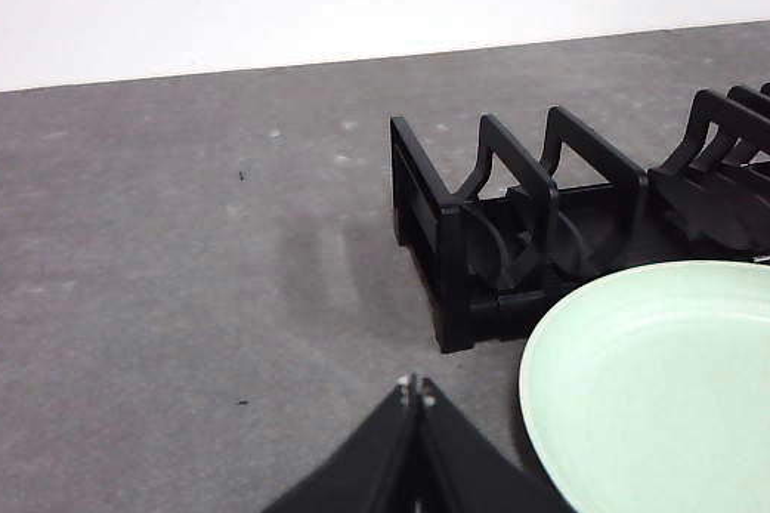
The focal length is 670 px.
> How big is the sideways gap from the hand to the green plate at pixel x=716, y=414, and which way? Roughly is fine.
The lateral move that lines the hand up with the green plate at pixel x=716, y=414 is 13 centimetres to the right.
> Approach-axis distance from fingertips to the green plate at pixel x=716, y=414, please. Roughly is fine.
In the pointing direction, the distance still to close between the jaws and the green plate at pixel x=716, y=414 is 13 centimetres.
